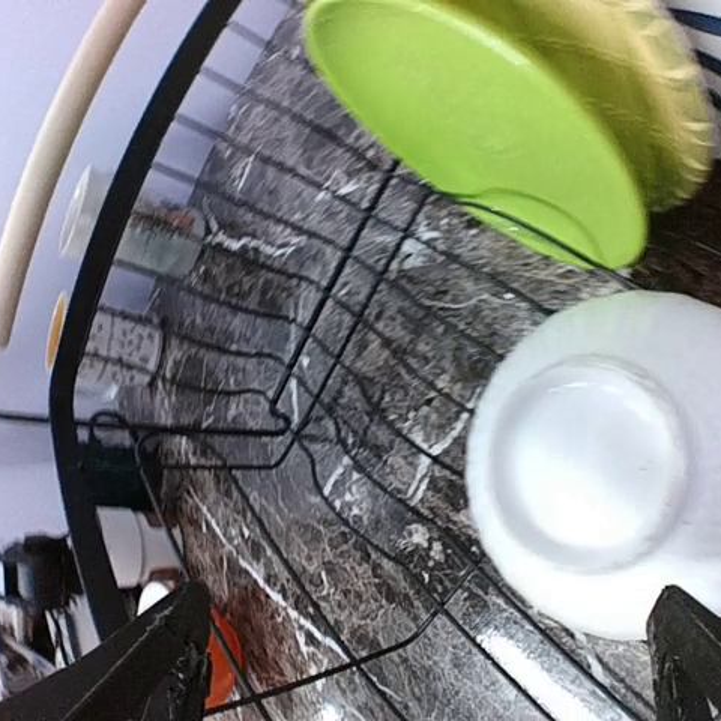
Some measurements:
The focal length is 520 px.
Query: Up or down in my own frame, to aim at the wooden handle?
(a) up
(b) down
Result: a
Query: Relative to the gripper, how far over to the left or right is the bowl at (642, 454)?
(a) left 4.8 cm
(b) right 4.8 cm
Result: b
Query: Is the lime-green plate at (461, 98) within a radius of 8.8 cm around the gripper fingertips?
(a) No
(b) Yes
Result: a
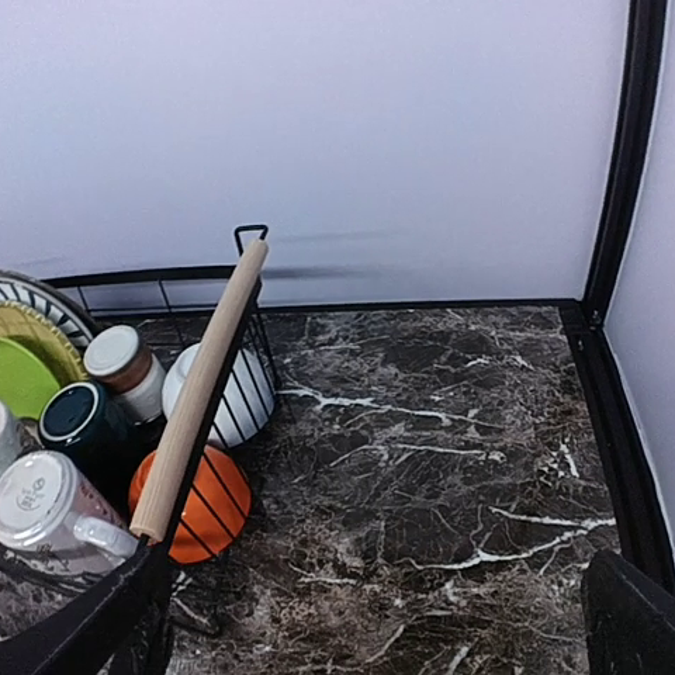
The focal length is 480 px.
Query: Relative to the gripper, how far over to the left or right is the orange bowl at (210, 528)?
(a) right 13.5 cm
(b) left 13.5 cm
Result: b
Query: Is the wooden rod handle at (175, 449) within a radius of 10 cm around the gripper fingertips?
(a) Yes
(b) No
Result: b
